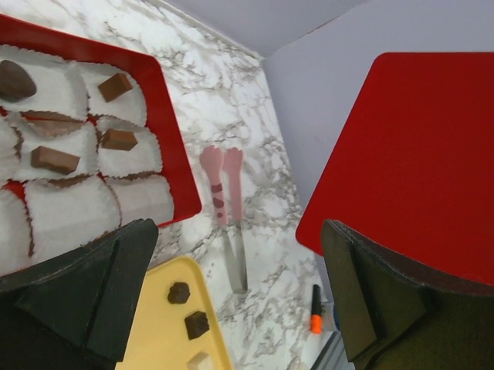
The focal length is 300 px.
### If the image were cropped to keep only x < width / 2, would the part of the red box seen at (19, 34) be cut out?
a) yes b) no
b) no

### If a curtain were drawn across the photo starting from the left edge, would the yellow tray seen at (160, 344) be hidden before the centre is?
a) no b) yes
b) yes

